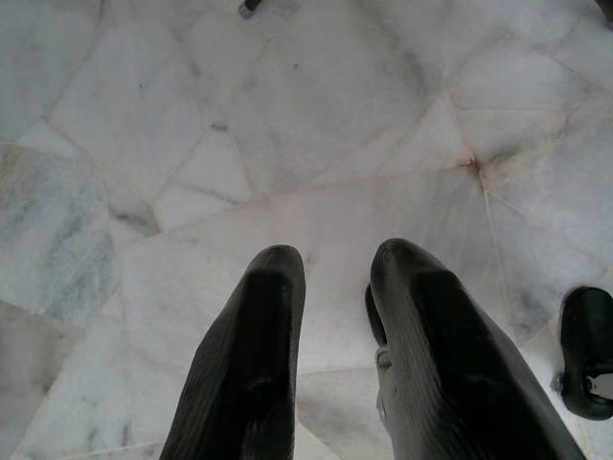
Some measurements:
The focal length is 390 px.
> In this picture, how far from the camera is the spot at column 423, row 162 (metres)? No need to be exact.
Around 0.67 metres.
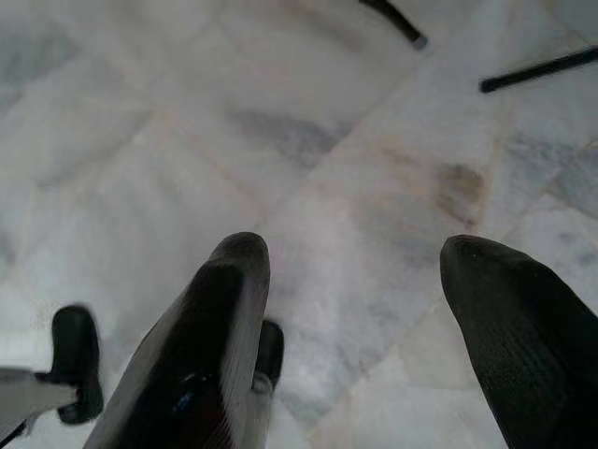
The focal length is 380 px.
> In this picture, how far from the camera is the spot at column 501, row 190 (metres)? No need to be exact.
Around 0.67 metres.
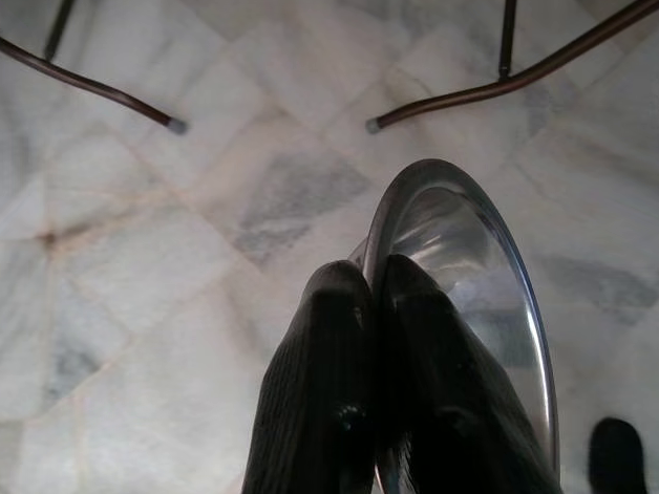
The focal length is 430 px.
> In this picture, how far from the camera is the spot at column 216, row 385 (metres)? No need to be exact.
Around 0.70 metres.
